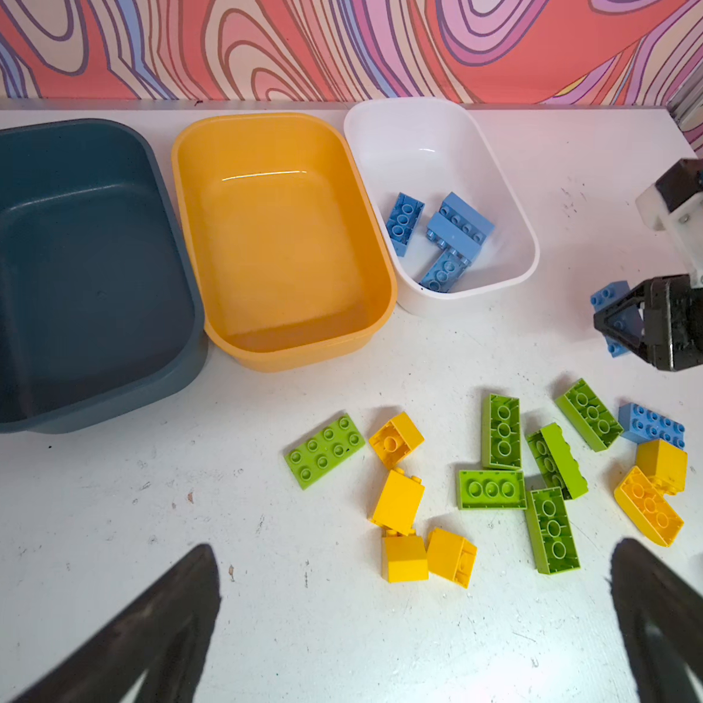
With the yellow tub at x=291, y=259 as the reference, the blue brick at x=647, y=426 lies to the right in the picture.
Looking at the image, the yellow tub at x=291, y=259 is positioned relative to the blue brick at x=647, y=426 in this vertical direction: up.
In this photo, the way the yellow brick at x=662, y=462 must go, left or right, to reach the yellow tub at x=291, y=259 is left.
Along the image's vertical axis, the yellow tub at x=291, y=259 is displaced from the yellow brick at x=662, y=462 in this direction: up.
